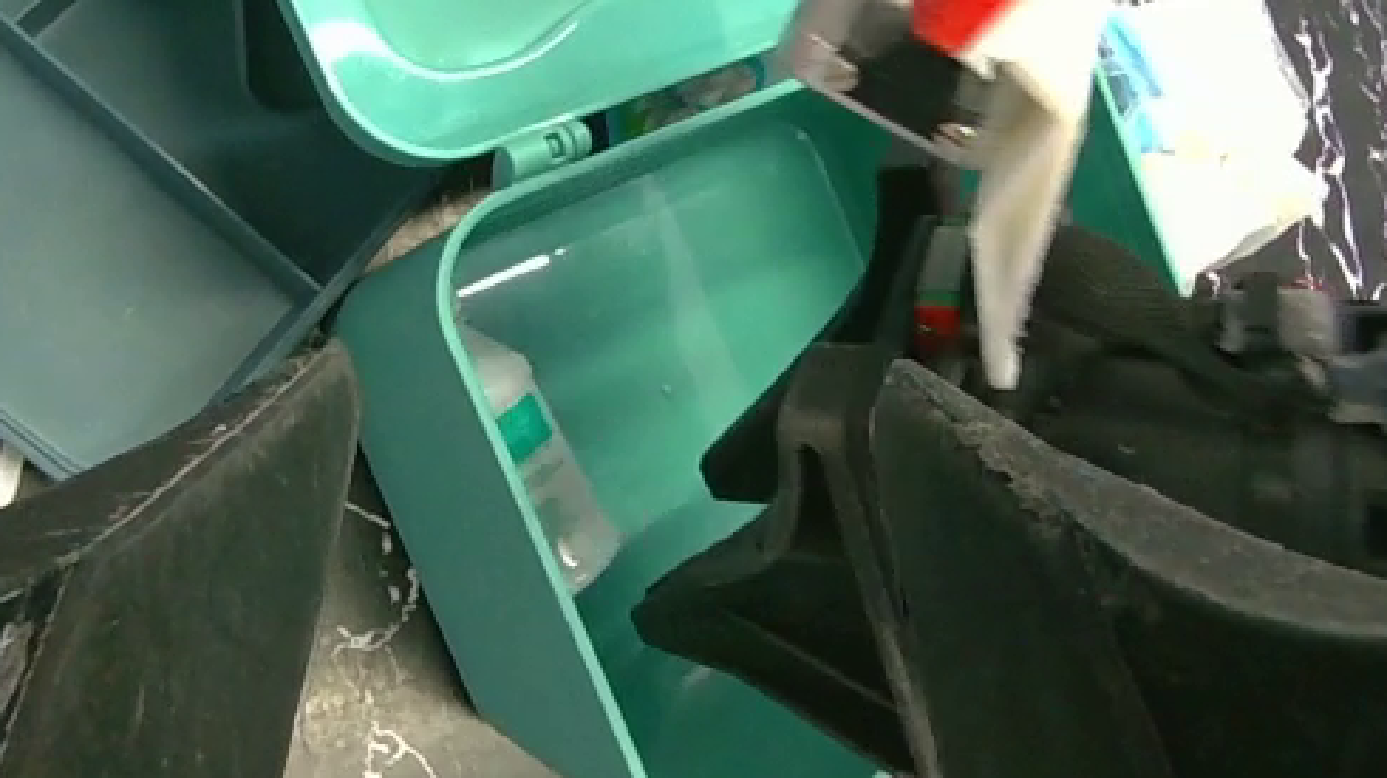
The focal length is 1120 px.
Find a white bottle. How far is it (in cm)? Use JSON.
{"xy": [576, 527], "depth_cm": 32.0}
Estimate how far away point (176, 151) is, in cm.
31.3
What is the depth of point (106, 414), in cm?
29.5
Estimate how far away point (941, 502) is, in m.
0.119
